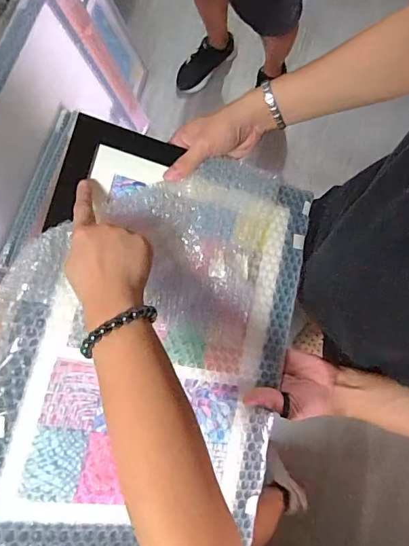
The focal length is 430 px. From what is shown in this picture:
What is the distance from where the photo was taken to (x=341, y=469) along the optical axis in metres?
1.45

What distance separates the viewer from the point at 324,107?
0.46 m

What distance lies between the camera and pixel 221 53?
4.991ft

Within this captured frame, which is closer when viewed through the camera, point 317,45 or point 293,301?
point 293,301

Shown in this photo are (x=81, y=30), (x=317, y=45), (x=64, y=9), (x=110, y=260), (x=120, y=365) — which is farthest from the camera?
(x=317, y=45)

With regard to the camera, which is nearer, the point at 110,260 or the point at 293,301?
the point at 110,260

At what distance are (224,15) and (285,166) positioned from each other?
0.55 meters

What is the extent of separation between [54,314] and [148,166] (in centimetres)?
18.8

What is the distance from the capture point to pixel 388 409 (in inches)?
18.86

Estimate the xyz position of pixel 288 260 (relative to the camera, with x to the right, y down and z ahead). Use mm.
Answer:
(108, -17, 532)

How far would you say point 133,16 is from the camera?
5.959 ft

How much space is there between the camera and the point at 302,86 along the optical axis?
1.476 feet

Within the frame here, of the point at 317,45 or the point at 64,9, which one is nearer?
the point at 64,9

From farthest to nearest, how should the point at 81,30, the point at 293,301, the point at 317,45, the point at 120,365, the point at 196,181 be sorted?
the point at 317,45
the point at 81,30
the point at 293,301
the point at 196,181
the point at 120,365

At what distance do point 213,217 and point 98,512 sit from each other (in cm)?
32.6

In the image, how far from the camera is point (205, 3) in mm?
1361

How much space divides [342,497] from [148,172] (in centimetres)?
134.3

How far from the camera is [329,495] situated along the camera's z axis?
1411 millimetres

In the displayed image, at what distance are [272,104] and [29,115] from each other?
85.4cm

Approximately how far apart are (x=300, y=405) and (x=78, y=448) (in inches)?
9.66

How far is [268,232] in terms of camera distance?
0.53m

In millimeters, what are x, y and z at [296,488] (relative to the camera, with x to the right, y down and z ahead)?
(265, 596, 1222)

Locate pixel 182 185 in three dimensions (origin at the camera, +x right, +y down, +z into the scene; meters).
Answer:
(-0.022, -0.099, 0.477)
